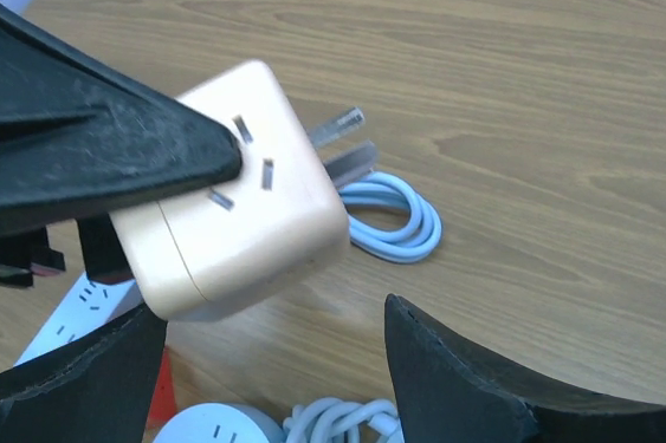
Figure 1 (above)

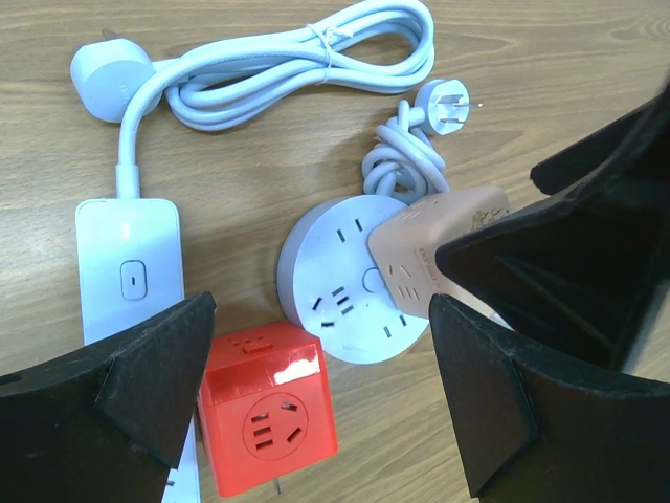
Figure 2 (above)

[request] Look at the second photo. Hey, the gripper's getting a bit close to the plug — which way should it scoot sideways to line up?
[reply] Left.
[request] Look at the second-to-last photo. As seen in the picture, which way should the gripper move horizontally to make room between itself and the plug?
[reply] Right.
